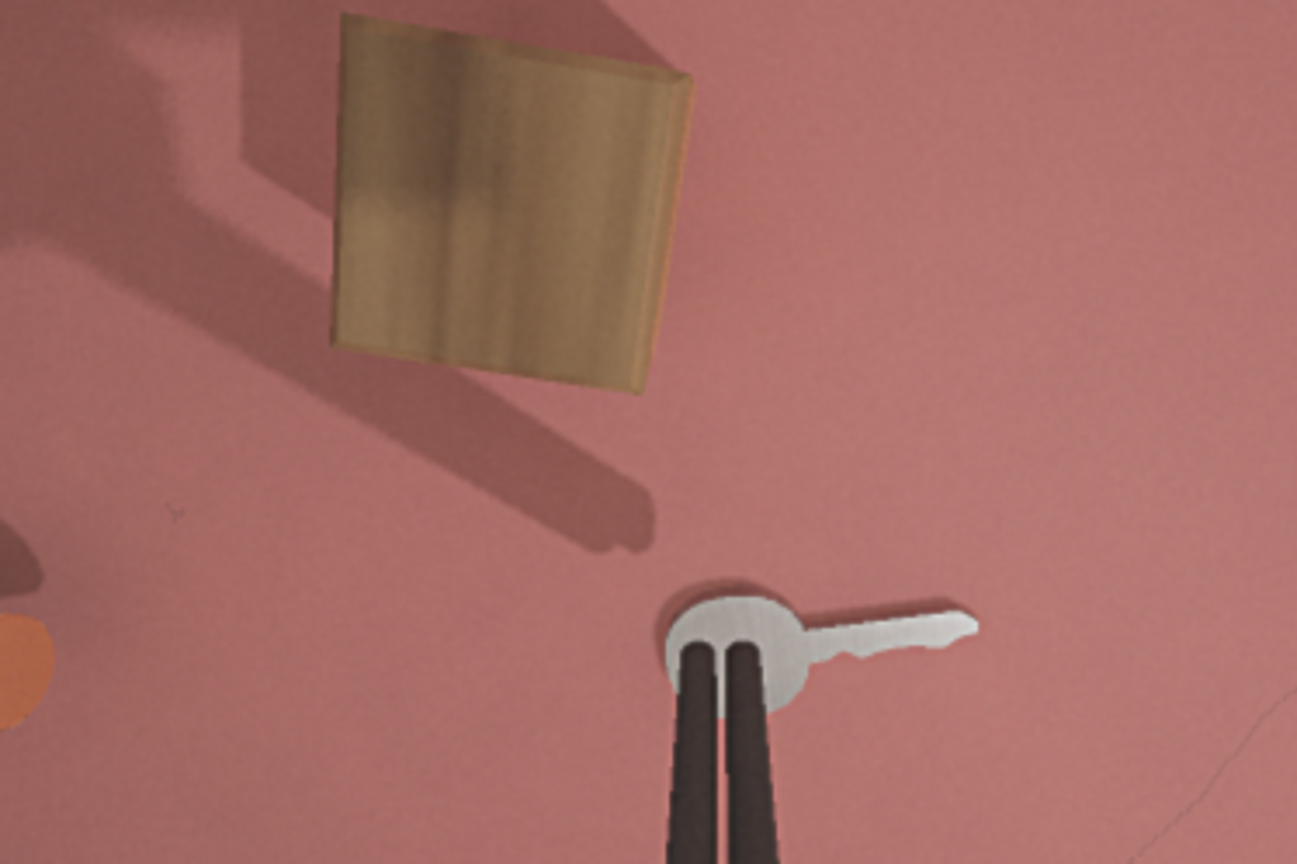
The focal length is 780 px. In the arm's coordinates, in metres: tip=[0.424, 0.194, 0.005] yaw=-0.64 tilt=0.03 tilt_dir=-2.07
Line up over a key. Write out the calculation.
Key: pixel (795, 636)
Spot straight below the gripper: (719, 577)
Offset right in the picture ≈ 0.013 m
Offset up in the picture ≈ -0.009 m
Picture right, in the arm's axes = (cos(yaw), sin(yaw)) = (cos(-0.64), sin(-0.64)) = (0.802, -0.597)
Picture up, in the arm's axes = (-sin(yaw), cos(yaw)) = (0.597, 0.802)
Move = offset right × picture right + offset up × picture up = 0.013 × (0.802, -0.597) + (-0.009) × (0.597, 0.802) = (0.005, -0.015) m
Target = tip + move = (0.424, 0.194) + (0.005, -0.015) = (0.429, 0.179) m
Length of the move = √(0.005² + (-0.015)²) = 0.016 m
Lined up before moving (within 0.02 m)? 0.016 < 0.02, so yes
